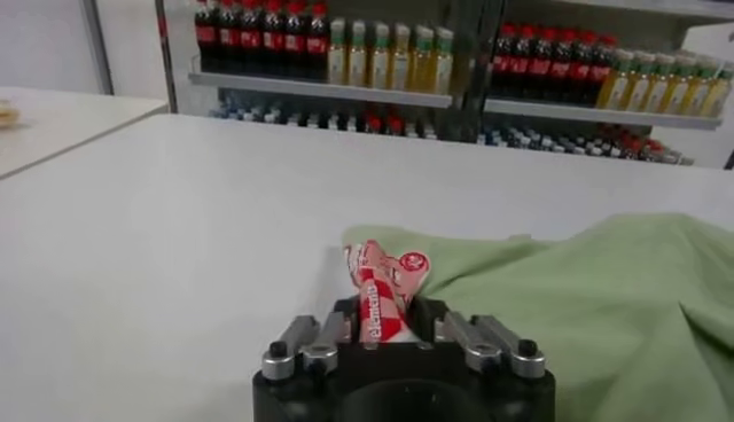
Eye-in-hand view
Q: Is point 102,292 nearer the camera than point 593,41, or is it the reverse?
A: point 102,292
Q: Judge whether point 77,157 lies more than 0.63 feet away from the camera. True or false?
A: True
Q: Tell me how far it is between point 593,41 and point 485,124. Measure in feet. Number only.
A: 1.5
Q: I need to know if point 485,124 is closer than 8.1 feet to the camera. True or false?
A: True
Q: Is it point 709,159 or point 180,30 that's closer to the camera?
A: point 180,30
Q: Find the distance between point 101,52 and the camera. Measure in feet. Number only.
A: 5.8
